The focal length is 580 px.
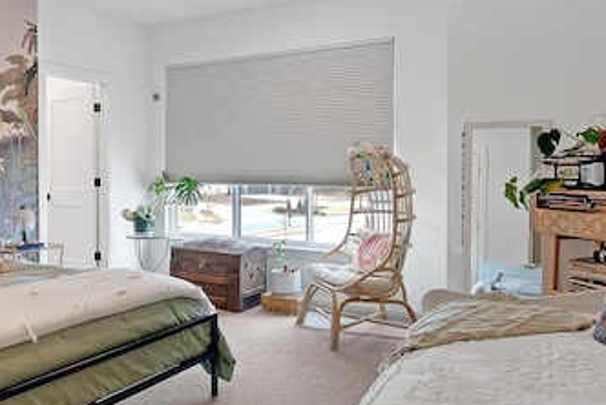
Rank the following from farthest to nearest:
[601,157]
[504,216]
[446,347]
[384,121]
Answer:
[384,121], [504,216], [601,157], [446,347]

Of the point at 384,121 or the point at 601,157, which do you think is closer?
the point at 601,157

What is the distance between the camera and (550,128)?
4.02 metres

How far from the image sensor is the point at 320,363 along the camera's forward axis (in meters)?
3.64

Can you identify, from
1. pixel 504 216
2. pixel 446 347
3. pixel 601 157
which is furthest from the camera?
pixel 504 216

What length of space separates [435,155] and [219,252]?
197 centimetres

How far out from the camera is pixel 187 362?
286 cm

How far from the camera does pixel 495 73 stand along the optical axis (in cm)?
416

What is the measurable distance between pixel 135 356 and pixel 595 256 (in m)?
2.56

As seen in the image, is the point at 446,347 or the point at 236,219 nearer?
the point at 446,347

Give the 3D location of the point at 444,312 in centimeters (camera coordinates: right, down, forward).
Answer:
(55, 44, 244)

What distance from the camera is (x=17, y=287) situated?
8.35ft

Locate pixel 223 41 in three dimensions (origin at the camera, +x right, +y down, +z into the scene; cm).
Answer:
(-78, -158, 553)

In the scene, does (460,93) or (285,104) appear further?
(285,104)

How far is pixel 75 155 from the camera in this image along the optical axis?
18.2ft

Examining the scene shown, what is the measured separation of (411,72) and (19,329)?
370cm

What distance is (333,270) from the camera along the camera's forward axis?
13.6ft

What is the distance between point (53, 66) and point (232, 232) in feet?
7.63

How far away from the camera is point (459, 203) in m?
4.39

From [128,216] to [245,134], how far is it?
137 centimetres

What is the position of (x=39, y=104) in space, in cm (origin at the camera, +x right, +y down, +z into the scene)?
(-221, -82, 458)

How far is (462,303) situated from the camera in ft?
8.42

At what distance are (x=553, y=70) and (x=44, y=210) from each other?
404 centimetres
